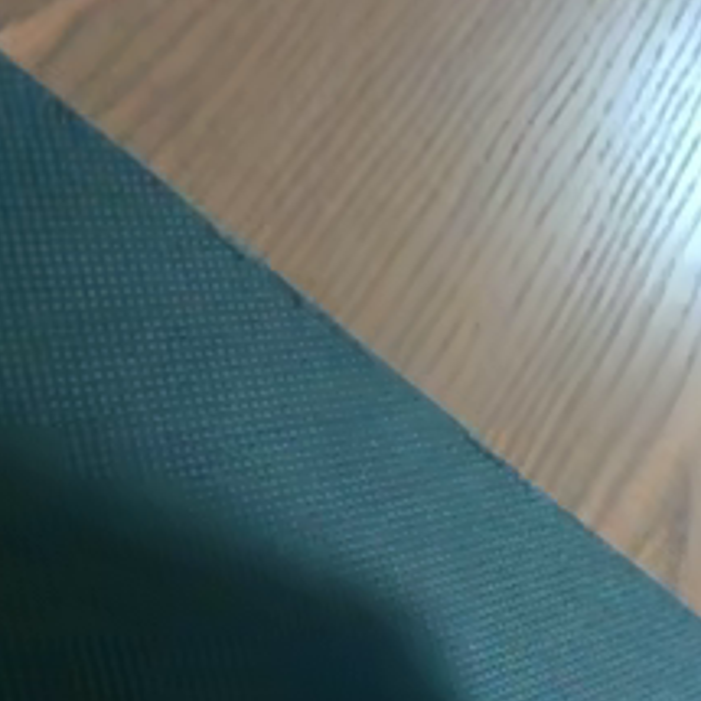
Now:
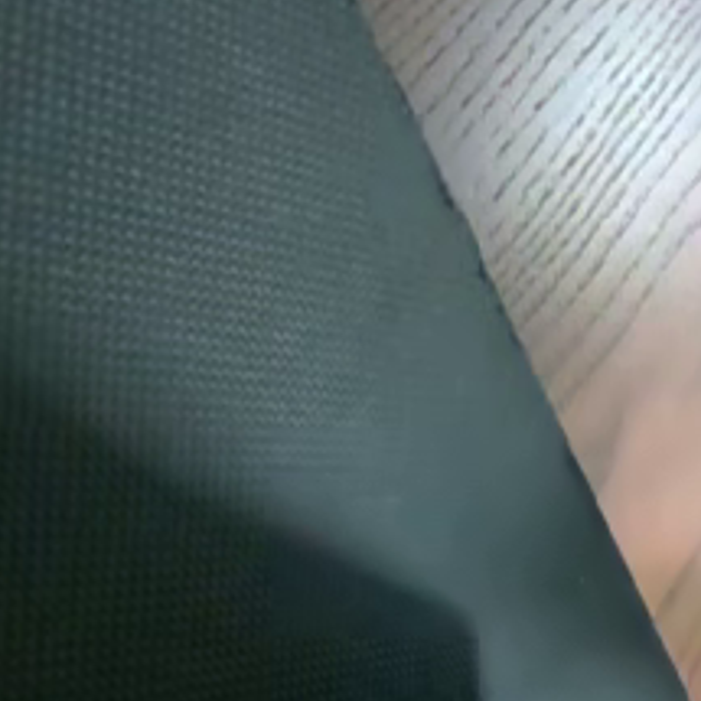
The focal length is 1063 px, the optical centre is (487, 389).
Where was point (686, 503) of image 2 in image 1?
out of view
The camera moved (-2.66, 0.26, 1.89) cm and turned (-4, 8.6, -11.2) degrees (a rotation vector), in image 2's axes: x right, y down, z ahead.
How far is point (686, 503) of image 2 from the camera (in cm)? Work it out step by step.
Match in image 1: out of view, so can't triangulate
Estimated depth: about 30.3 cm
